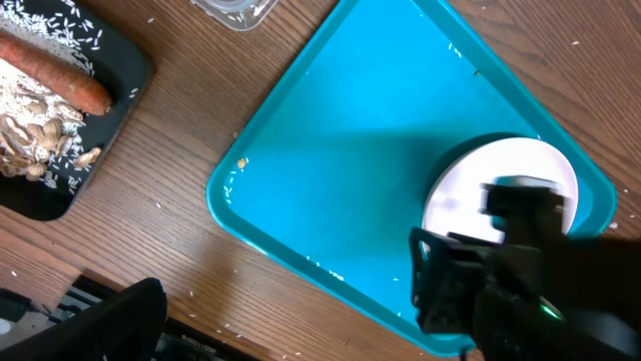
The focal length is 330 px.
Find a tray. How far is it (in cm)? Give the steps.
Location: (397, 93)
Opposite edges: (334, 294), (507, 69)
Size in the image = sqrt((507 - 334)**2 + (294 - 69)**2) = 284 px
Physical size ~ 30.3 cm
Depth = focal length * physical size / size in the image = 330 * 30.3 / 284 = 35.2 cm
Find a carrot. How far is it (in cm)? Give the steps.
Location: (54, 73)
Opposite edges: (45, 85), (60, 60)
Size in the image = sqrt((60 - 45)**2 + (85 - 60)**2) = 29 px
Physical size ~ 2.3 cm
Depth = focal length * physical size / size in the image = 330 * 2.3 / 29 = 26.2 cm
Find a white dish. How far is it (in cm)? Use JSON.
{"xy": [515, 155], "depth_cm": 36.1}
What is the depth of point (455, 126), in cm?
34.4
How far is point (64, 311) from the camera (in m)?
0.355
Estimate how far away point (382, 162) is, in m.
0.347
